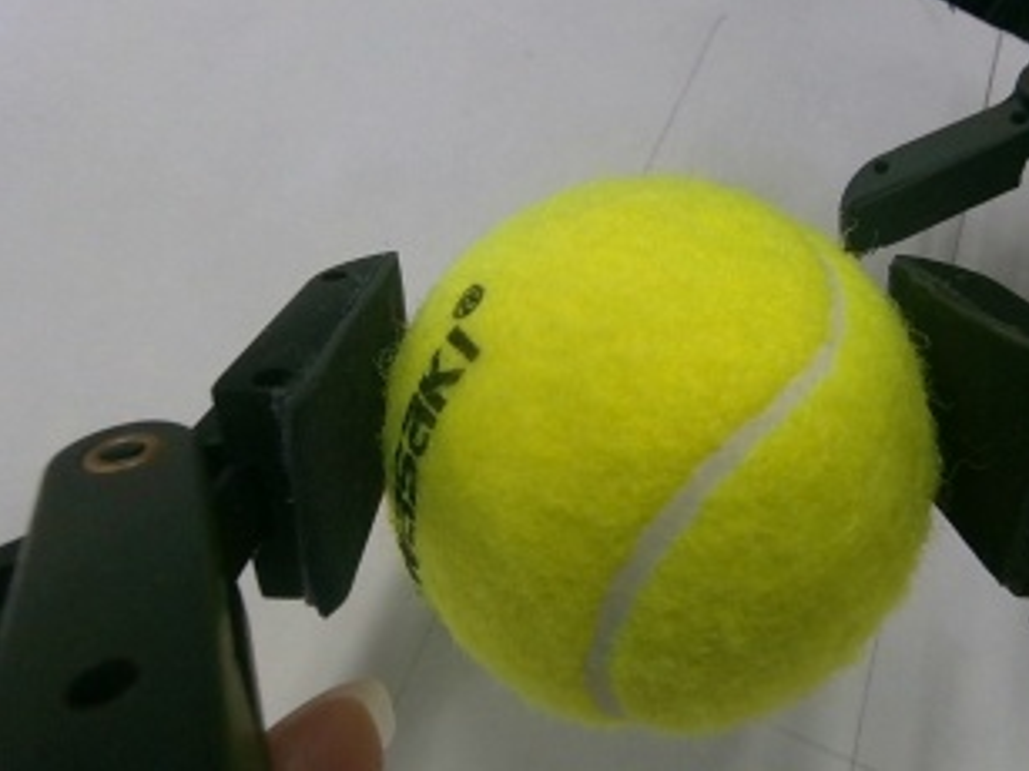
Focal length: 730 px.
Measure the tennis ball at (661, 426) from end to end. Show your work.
Physical size ≈ 6.2 cm
Endpoints: (661, 179), (661, 729)
Size in pixels = 729 − 179 = 550 px
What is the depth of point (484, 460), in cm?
7.4
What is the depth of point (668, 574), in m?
0.07
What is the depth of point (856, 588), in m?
0.08
